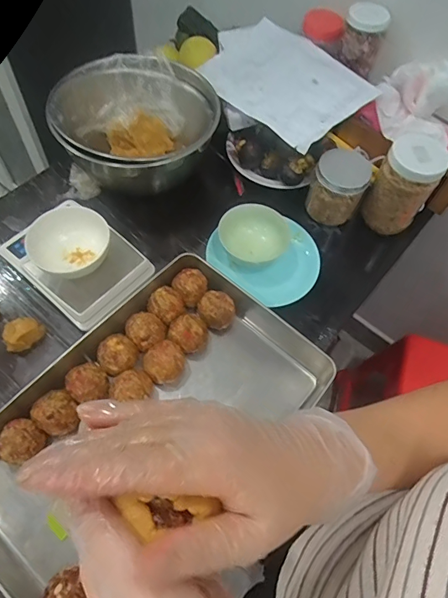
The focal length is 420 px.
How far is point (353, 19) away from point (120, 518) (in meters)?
0.83

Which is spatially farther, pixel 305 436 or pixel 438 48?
pixel 438 48

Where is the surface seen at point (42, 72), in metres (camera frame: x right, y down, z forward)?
(-0.587, -0.733, 1.361)

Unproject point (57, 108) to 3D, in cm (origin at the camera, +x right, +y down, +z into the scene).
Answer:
(-26.2, -29.9, 66.1)

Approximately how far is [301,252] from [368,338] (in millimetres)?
845

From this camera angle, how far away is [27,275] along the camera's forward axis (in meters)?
0.62

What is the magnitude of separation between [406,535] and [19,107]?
1220mm

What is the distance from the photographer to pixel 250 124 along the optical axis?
0.73m

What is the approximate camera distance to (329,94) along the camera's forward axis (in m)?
0.71

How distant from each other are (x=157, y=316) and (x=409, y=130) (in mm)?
530

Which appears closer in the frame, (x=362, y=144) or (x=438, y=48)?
(x=438, y=48)

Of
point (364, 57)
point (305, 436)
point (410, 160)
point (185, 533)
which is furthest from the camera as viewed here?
point (364, 57)

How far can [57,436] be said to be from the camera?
0.54 meters

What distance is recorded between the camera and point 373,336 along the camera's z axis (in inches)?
55.50

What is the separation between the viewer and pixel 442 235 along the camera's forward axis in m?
0.92

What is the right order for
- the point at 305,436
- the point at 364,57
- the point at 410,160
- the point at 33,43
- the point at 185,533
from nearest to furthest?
the point at 185,533
the point at 305,436
the point at 410,160
the point at 364,57
the point at 33,43

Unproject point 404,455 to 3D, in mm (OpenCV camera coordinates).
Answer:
(116, 101, 272)

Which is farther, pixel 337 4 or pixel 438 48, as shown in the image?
pixel 337 4

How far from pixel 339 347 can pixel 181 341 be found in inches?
39.32

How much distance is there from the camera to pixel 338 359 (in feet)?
4.78

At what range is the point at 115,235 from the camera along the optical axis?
650mm

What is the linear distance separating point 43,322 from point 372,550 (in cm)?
53.4

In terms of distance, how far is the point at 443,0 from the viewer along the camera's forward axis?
55.4 centimetres
